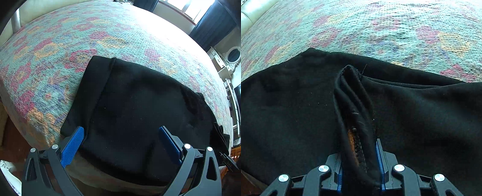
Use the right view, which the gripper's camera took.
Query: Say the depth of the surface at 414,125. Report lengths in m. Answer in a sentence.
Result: From the viewpoint of this photo, the surface at 414,125 is 0.140 m away.
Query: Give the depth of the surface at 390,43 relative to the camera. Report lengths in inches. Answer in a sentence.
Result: The surface at 390,43 has a depth from the camera of 10.0 in.
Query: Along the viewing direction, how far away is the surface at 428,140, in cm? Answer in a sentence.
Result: The camera sees the surface at 428,140 at a depth of 13.0 cm.
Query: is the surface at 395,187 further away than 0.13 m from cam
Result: no
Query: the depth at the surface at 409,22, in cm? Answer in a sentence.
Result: In this image, the depth of the surface at 409,22 is roughly 28.7 cm.
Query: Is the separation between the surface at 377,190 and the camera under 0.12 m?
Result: yes
